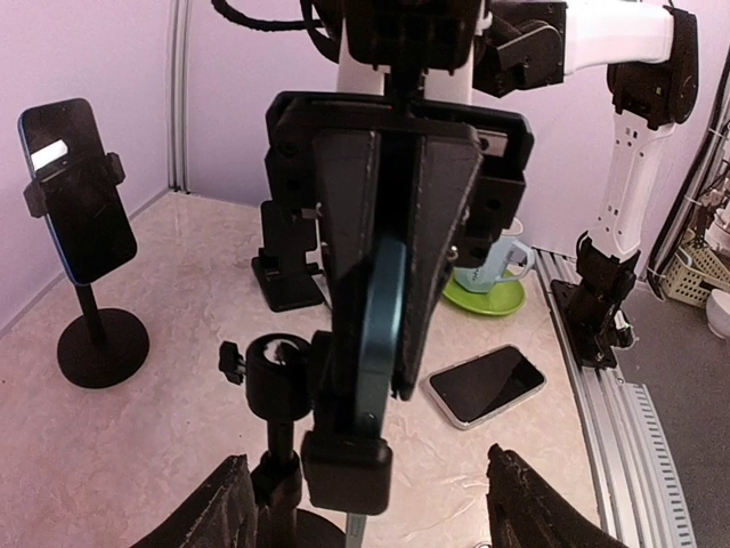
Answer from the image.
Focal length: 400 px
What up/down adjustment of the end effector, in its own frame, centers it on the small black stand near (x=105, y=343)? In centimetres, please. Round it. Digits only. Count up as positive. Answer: -14
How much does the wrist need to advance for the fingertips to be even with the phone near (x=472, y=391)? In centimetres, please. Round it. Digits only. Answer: 26
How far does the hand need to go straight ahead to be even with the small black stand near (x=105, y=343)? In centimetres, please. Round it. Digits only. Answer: 24
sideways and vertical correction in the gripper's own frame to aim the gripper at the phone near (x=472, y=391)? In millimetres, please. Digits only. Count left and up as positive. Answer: [-117, -213]
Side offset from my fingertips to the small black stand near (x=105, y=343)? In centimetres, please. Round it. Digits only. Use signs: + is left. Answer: +28
